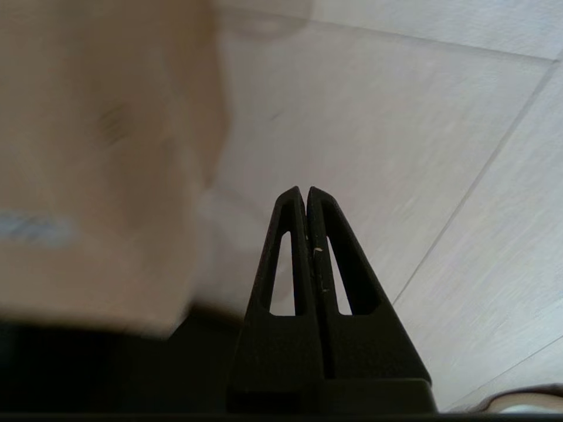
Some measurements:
Work out which of the surface at x=177, y=373 and the surface at x=259, y=20 is closer to the camera.
A: the surface at x=177, y=373
B: the surface at x=259, y=20
Answer: B
If I drew a straight line from the surface at x=165, y=392 to the surface at x=149, y=400, how long would it be?
Answer: 1.6 centimetres
Is the surface at x=137, y=350 at less than 16 centimetres from the camera?
A: No
B: Yes
Answer: A
I'd like the distance from the camera to the surface at x=124, y=346.
A: 39.9 centimetres
B: 18.8 centimetres
Answer: A
Is it more than 30 centimetres from the camera to the surface at x=175, y=397?
A: No
B: Yes
Answer: B
Can you measure the surface at x=124, y=346 to the surface at x=177, y=373?
A: 4.5 centimetres
B: 6.5 centimetres
Answer: B
distance camera the surface at x=165, y=392
A: 21.8 centimetres
B: 12.8 centimetres
C: 37.0 centimetres
D: 62.9 centimetres
Answer: C
Can you estimate how far the surface at x=259, y=20 is from the surface at x=137, y=350?
A: 133.3 centimetres
B: 34.1 centimetres
C: 67.5 centimetres
Answer: B
